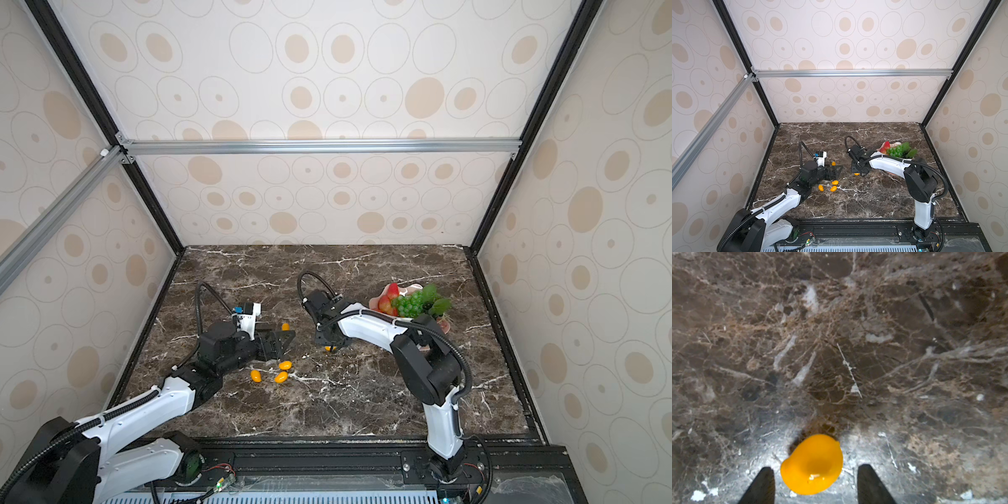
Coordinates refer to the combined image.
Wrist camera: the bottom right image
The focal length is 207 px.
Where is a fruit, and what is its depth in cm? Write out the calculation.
Pixel: (811, 464)
Opposite edges: (790, 489), (838, 441)
Span in the image = √((838 − 790)² + (489 − 441)²) = 68 px
Physical span ≈ 3.8 cm
Depth = focal length × physical span / span in the image = 207 × 3.8 / 68 = 11.6 cm
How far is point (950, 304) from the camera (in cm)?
12.0
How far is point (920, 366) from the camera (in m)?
0.124
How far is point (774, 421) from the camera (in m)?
0.135
